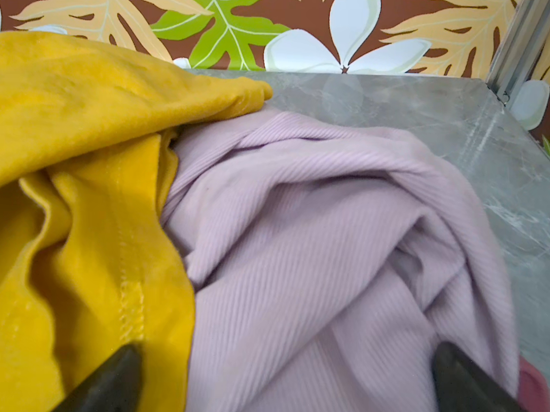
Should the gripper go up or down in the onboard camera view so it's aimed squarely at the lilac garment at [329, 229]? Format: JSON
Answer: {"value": "up"}
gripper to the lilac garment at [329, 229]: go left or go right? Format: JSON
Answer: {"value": "right"}
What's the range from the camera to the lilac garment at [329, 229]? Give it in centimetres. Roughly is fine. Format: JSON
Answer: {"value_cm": 9}
